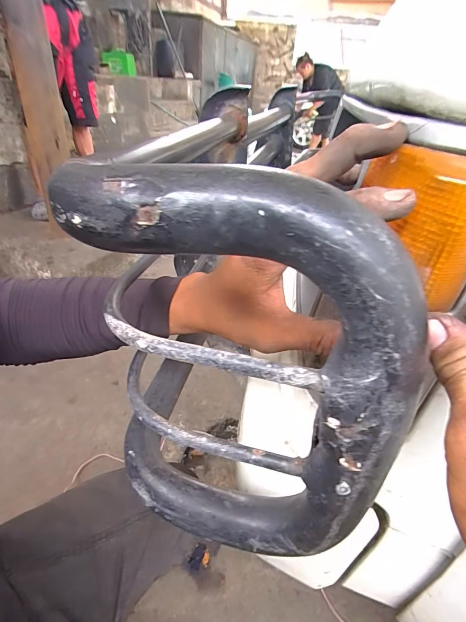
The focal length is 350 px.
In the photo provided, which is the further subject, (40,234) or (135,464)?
(40,234)

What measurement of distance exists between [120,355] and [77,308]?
100.1 centimetres

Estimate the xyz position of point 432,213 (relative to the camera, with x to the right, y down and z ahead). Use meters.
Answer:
(0.093, -0.045, 0.165)

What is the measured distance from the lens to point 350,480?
16.9 centimetres

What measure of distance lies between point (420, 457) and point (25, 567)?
1.563ft

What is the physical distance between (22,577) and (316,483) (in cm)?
44.0

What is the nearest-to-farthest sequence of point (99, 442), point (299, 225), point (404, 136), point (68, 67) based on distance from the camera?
point (299, 225), point (404, 136), point (99, 442), point (68, 67)

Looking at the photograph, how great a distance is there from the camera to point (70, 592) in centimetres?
41.9

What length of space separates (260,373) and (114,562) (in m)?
0.474

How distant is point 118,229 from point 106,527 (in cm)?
50.6

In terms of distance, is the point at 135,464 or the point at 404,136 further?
the point at 135,464

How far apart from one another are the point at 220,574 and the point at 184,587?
0.080m

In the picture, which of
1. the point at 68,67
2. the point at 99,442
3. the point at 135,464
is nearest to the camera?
the point at 135,464

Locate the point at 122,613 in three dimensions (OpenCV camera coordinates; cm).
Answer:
(-15.0, 40.8, 45.0)

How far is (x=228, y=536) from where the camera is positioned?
0.780 feet

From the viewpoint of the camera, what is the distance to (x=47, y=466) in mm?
885

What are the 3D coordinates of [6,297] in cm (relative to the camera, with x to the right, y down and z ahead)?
(-20.8, -1.2, 31.4)

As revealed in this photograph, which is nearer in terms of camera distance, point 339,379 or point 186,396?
point 339,379

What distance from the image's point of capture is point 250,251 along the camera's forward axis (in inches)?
5.24

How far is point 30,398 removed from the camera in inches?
41.06

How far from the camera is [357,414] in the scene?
146 millimetres

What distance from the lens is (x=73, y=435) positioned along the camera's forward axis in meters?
0.965

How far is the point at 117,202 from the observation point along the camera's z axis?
0.133 m
